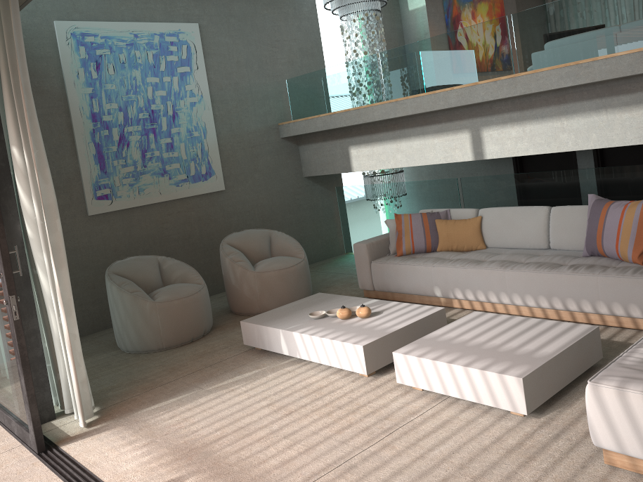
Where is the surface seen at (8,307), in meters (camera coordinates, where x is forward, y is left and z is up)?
(3.76, 1.89, -0.40)

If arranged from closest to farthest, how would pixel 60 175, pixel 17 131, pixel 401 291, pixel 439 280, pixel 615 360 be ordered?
pixel 615 360, pixel 17 131, pixel 439 280, pixel 401 291, pixel 60 175

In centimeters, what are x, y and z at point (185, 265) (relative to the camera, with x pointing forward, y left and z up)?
(627, 137, -24)

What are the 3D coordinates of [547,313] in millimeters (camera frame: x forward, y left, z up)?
(4882, -1737, -549)

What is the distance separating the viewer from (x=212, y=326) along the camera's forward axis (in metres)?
6.19

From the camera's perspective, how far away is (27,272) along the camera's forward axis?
13.9 feet

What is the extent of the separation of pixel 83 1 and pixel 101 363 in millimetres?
3783

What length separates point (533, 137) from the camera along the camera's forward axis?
588cm

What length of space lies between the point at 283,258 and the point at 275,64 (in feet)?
9.94

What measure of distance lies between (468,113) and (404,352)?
3276 millimetres

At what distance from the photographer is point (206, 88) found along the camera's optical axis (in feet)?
24.3

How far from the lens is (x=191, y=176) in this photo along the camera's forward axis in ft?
24.0

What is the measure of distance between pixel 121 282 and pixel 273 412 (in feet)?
7.79

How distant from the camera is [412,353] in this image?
3905 millimetres

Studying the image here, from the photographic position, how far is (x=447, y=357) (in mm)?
3762

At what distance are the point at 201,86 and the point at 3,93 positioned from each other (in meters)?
3.48

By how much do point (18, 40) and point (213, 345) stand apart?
295cm

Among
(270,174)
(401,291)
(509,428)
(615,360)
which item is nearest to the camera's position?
(615,360)

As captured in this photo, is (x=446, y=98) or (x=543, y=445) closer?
(x=543, y=445)

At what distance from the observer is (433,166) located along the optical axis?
29.2 feet

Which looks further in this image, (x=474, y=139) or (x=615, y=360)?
(x=474, y=139)

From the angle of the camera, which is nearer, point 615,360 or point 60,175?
point 615,360

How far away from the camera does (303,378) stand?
4466 mm
